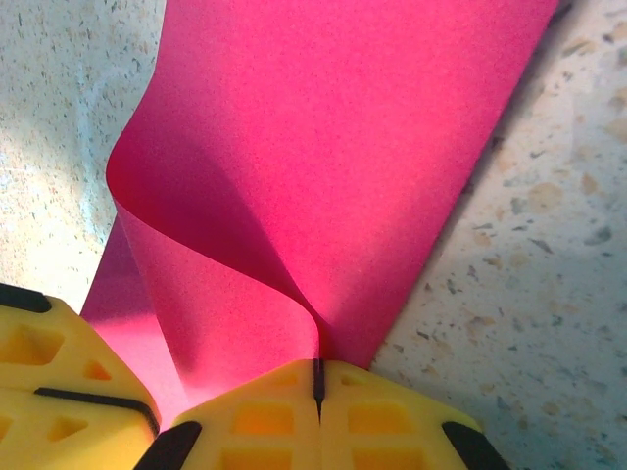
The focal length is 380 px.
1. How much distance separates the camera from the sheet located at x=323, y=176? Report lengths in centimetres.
approximately 8.2 centimetres
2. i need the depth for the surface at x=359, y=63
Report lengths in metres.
approximately 0.071 metres
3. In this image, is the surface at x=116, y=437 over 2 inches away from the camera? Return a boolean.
true
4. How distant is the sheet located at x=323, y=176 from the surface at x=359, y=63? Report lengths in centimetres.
approximately 2.3 centimetres
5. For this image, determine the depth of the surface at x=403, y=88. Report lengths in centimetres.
approximately 6.7 centimetres
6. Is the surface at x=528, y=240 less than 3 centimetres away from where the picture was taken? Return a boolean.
false
